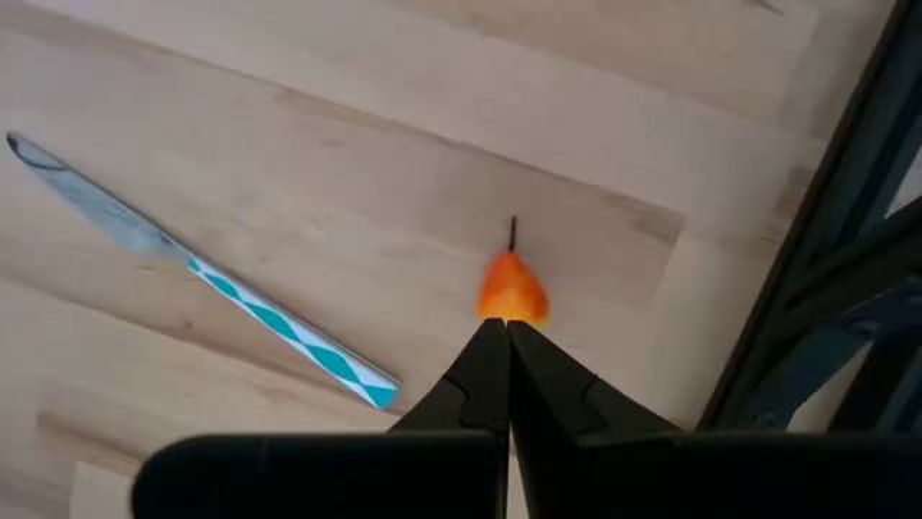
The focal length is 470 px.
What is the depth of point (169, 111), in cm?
21.9
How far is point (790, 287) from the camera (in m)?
0.189
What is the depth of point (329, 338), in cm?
22.7
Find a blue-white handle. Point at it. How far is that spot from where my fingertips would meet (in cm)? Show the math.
Where the fingertips would meet: at (508, 346), depth ≈ 11.0 cm
Blue-white handle: at (376, 387), depth ≈ 22.5 cm
Forward = object depth − fingertip depth = 22.5 − 11.0 = 11.5 cm
Right of the fingertips ≈ -5.3 cm
Down from the fingertips ≈ 4.0 cm
Distance = √(forward² + right² + down²) = √(11.5² + (-5.3)² + 4.0²) = 13.3 cm
